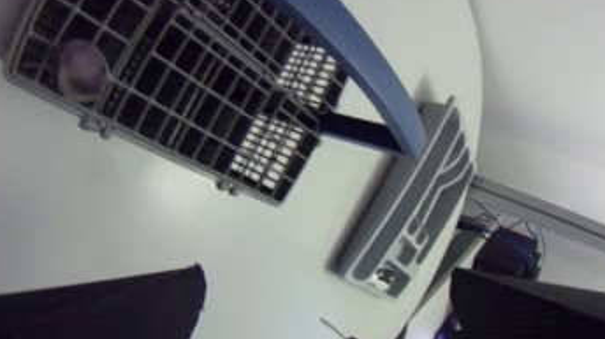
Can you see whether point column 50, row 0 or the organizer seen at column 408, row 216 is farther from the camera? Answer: The organizer seen at column 408, row 216.
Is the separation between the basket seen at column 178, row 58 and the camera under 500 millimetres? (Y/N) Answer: Y.
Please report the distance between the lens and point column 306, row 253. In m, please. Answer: 0.559 metres.
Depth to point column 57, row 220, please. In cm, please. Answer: 28.3 centimetres.
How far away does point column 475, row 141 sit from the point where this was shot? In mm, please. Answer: 975 millimetres.
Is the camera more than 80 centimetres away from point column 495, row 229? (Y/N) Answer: Y.
